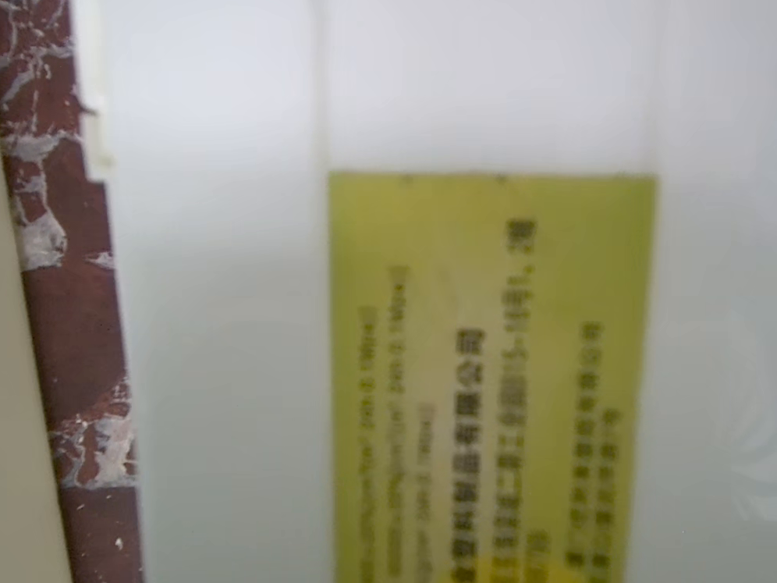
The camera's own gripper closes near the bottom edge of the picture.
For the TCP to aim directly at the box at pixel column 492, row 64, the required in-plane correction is 1 centimeter right and 8 centimeters up.
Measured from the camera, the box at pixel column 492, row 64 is 5 centimeters away.
